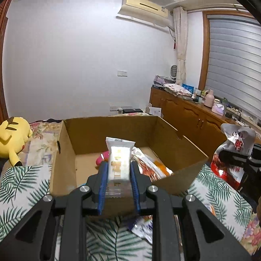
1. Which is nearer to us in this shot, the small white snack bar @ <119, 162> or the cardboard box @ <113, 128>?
The small white snack bar.
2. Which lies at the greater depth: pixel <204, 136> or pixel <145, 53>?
Pixel <145, 53>.
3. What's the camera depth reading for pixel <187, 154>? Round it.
0.3m.
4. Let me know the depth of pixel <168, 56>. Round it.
2.0m.
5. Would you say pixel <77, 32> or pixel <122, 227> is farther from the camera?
Pixel <77, 32>.
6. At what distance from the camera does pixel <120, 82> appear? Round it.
1.9m.
